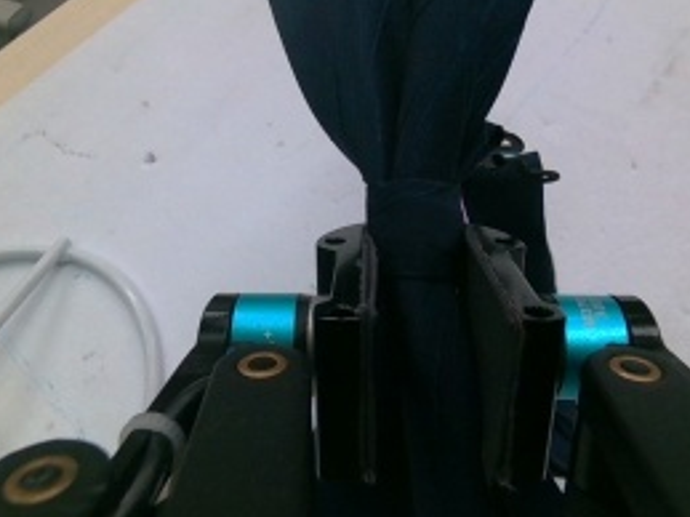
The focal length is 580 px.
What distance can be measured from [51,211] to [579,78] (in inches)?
9.09

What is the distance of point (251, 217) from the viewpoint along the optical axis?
23.3 cm

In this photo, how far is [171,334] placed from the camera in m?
0.21

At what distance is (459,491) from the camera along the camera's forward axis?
0.08m

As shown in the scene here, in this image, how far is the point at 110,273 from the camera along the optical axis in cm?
23.0

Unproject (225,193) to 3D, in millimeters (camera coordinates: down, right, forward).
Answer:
(-27, -49, 240)

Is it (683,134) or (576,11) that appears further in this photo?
(576,11)

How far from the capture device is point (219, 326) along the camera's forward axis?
0.08m

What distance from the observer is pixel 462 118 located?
0.09 m

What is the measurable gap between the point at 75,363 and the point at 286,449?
191 millimetres

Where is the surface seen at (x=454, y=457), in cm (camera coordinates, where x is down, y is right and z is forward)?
(2.7, 1.5, 8.0)

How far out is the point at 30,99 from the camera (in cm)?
28.6

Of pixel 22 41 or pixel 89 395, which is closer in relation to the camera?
pixel 89 395

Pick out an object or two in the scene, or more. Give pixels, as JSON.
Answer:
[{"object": "small metal clasp", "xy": [550, 177]}, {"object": "bow tie", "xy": [408, 49]}]

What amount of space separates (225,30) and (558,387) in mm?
266

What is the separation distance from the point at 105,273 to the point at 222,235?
0.158 feet

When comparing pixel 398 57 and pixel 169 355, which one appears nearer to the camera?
pixel 398 57

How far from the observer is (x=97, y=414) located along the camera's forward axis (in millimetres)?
205
